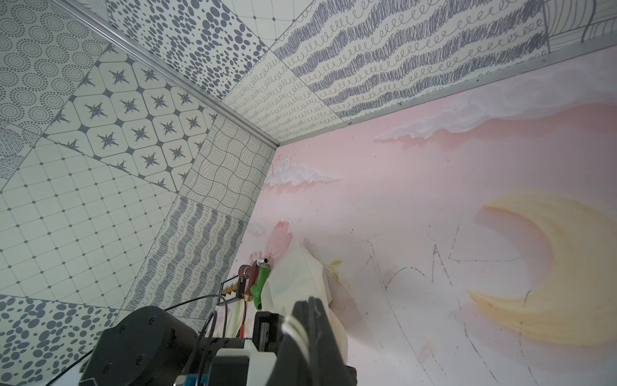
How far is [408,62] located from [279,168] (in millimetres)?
530

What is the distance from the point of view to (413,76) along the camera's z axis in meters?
0.436

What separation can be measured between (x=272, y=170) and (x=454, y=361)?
727 millimetres

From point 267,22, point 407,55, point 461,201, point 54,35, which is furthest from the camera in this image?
point 54,35

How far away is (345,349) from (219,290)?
63.5cm

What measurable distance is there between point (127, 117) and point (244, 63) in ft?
1.342

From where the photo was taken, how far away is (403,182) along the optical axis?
40.4cm

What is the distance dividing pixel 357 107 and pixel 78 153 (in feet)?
2.543

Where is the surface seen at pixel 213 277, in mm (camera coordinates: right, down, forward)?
(-346, 313, 814)

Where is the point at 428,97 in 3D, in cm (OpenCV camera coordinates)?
(25.9, -17.9, 45.6)

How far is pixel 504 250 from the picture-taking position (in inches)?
10.40

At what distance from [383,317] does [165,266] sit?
704mm

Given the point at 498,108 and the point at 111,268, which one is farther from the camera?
the point at 111,268

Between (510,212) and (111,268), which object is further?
(111,268)

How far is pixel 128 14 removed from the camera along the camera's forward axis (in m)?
0.556

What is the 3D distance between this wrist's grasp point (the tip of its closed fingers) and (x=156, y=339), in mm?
167

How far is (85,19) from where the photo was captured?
596mm

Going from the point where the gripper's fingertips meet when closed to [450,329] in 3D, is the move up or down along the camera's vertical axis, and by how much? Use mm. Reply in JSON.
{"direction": "down", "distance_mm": 116}

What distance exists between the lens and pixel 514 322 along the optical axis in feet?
0.771

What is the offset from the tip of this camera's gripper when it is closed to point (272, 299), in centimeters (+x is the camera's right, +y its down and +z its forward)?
(-7.0, 16.7, 35.8)

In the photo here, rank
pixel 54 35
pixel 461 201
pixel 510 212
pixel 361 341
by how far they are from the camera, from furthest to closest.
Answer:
pixel 54 35, pixel 361 341, pixel 461 201, pixel 510 212

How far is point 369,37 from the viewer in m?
0.394

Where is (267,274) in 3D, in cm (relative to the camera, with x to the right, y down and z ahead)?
(-10.6, 22.2, 59.6)

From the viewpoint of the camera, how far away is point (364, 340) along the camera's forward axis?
0.344m

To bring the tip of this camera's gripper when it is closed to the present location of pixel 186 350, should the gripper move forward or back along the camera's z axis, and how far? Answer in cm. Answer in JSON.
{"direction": "forward", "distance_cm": 10.5}

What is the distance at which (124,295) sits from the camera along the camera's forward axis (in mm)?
653

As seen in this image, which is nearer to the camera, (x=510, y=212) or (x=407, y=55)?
(x=510, y=212)
